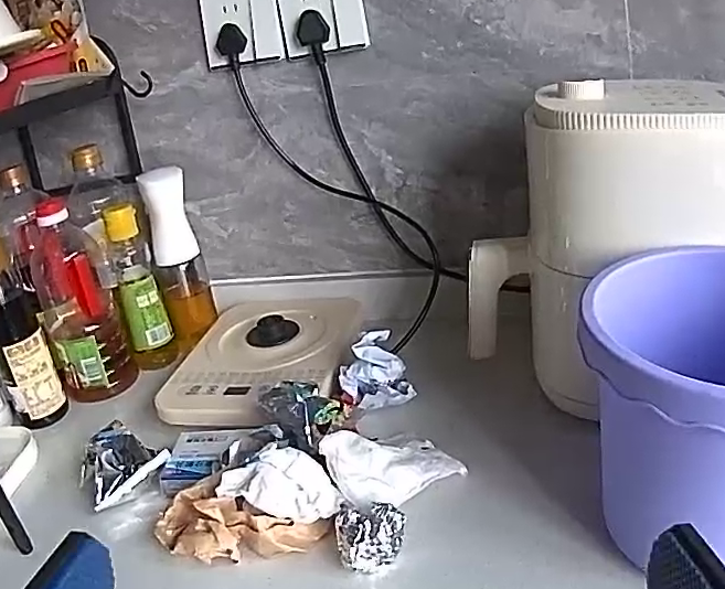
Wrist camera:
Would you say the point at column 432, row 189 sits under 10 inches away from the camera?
no
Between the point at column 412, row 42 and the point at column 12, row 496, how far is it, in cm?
58.3 centimeters
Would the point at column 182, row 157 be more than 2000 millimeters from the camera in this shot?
no
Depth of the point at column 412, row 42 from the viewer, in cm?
64.9 centimeters
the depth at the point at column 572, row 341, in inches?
20.1 inches
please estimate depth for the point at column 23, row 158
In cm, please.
77.5 centimeters
